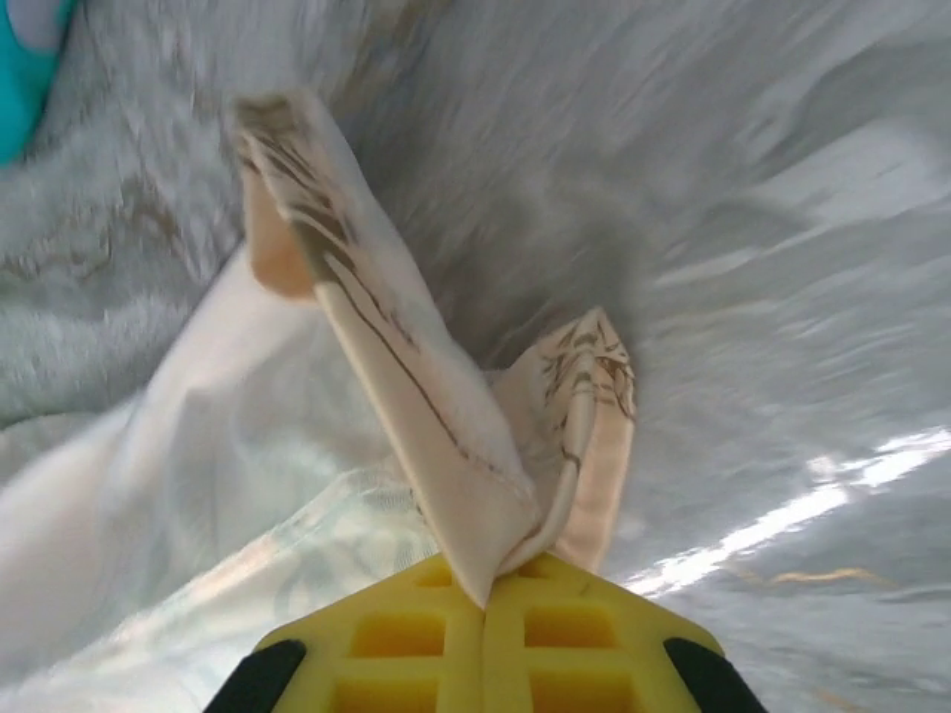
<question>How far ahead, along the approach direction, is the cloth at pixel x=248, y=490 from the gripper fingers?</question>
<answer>approximately 3.3 inches</answer>
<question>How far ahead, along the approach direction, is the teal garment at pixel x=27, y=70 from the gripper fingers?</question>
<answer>approximately 6.1 inches</answer>
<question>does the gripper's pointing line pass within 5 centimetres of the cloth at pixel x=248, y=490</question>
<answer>no</answer>
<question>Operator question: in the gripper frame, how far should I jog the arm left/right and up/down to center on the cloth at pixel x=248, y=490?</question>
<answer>3.0 inches left and 1.9 inches down</answer>
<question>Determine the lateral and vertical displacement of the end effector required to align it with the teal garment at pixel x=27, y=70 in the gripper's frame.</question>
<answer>6.2 inches left and 3.0 inches up</answer>
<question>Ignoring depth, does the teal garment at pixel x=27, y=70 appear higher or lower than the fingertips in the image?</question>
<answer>higher</answer>
